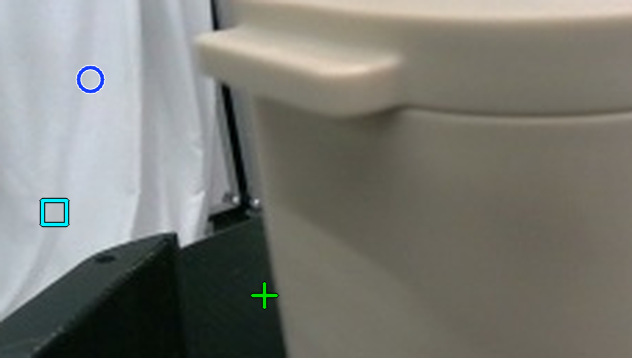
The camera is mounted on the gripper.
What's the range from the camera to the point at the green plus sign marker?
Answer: 0.25 m
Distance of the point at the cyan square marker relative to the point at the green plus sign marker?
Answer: 1.60 m
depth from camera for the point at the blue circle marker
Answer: 1.68 m
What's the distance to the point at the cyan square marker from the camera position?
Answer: 1.71 m
